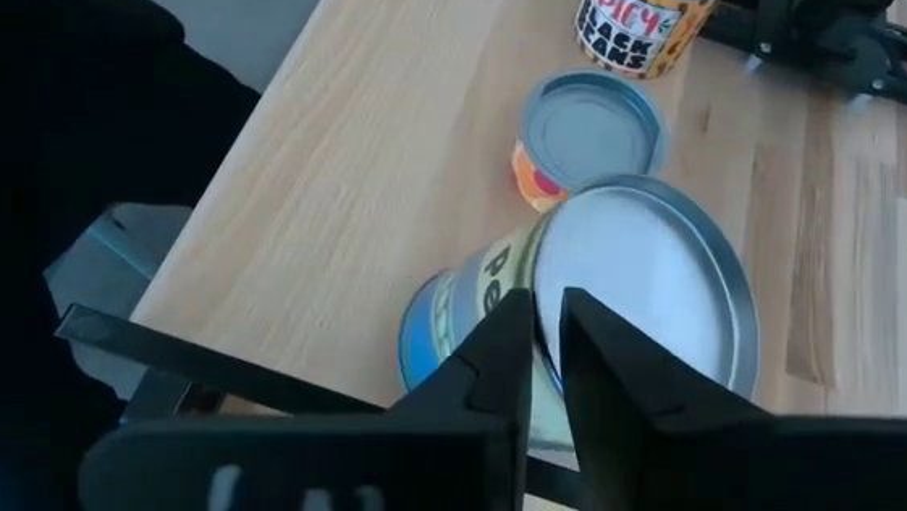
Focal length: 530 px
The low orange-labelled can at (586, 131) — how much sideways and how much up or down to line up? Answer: 26 millimetres to the right; 14 millimetres up
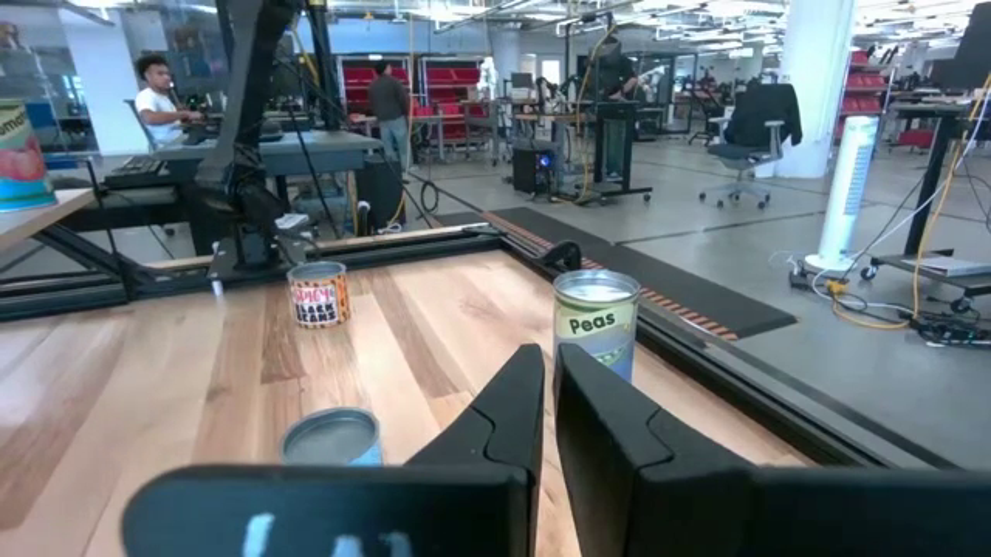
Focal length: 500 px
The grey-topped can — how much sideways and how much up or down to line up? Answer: 133 millimetres to the left; 170 millimetres down
